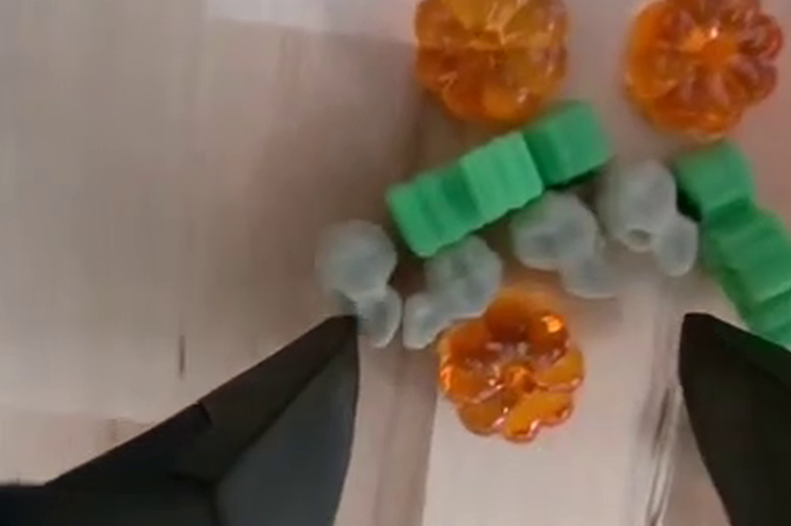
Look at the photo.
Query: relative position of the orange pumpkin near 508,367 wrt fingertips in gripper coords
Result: 0.1 inches to the left, 0.2 inches down and 0.0 inches back
